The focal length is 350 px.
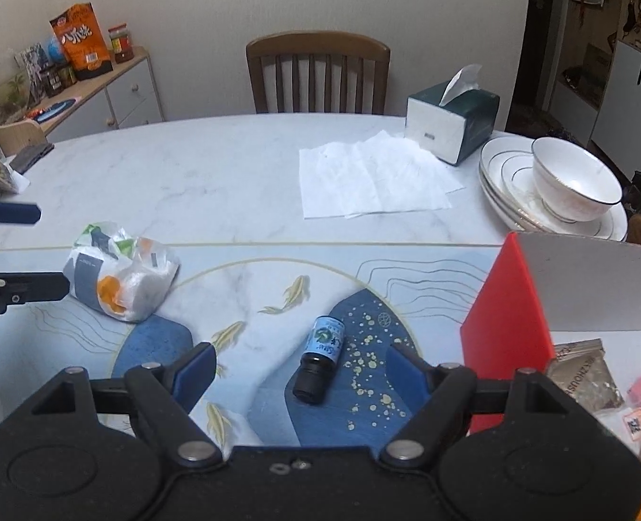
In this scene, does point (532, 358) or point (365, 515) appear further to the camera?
point (532, 358)

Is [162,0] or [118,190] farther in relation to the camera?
[162,0]

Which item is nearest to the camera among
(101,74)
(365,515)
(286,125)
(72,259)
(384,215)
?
(365,515)

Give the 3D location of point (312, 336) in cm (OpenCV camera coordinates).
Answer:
(-0.5, 5.3, 24.4)

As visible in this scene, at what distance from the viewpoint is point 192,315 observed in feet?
0.927

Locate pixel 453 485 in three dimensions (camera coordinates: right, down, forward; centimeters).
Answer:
(2.2, 3.5, 4.5)

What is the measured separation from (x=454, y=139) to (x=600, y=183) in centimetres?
19.3

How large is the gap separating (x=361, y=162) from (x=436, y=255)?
0.165 metres

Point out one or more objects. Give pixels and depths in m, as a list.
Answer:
- crumpled plastic-wrapped packet (122, 281): 0.260 m
- placemat (262, 293): 0.298 m

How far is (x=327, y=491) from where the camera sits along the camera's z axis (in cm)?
4.6

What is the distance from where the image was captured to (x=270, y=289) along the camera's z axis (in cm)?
30.1

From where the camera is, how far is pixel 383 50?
87.5cm

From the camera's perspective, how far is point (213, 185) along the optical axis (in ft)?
1.339

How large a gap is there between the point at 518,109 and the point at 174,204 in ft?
9.656

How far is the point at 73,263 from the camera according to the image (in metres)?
0.275

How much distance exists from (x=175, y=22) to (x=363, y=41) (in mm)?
614

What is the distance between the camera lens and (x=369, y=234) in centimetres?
34.6

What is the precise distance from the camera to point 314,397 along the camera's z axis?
0.724ft
